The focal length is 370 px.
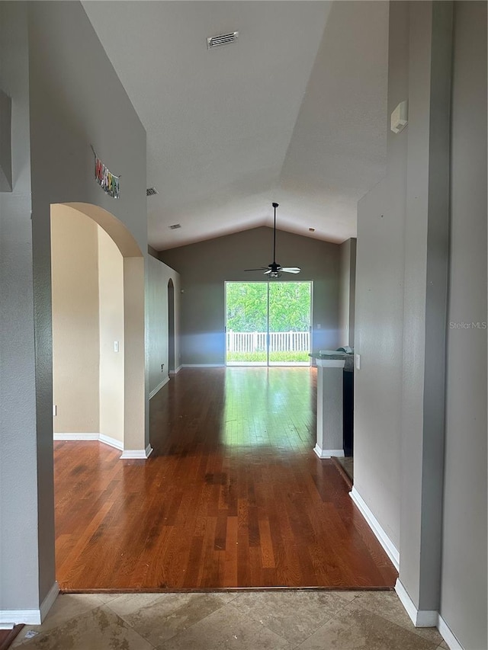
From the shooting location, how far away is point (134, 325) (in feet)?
11.7

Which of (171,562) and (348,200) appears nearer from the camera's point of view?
(171,562)

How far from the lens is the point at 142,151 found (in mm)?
3447

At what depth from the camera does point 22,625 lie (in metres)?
1.63

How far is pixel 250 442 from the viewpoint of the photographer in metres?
4.00

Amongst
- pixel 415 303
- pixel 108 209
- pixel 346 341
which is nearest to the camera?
pixel 415 303

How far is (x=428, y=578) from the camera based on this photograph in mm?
1604

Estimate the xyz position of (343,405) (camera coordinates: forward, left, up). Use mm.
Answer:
(3697, -998, -811)

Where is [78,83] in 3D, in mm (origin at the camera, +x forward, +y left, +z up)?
(2096, 938, 1374)

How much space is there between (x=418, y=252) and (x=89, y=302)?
3368 mm

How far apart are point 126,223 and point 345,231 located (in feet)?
20.3

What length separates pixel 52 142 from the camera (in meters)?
1.76

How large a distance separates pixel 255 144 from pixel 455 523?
4.23 m

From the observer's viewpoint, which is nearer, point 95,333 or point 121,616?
point 121,616

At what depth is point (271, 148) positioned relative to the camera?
4656mm

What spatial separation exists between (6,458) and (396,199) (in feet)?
7.68

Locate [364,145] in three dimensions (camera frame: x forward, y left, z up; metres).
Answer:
(4.20, -1.37, 2.05)

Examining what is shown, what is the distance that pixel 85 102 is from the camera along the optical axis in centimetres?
219

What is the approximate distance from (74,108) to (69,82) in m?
0.12

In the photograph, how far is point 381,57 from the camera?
9.12 feet

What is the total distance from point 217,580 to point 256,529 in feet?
1.70

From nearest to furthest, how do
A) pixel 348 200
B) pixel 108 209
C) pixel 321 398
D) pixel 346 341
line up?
1. pixel 108 209
2. pixel 321 398
3. pixel 348 200
4. pixel 346 341
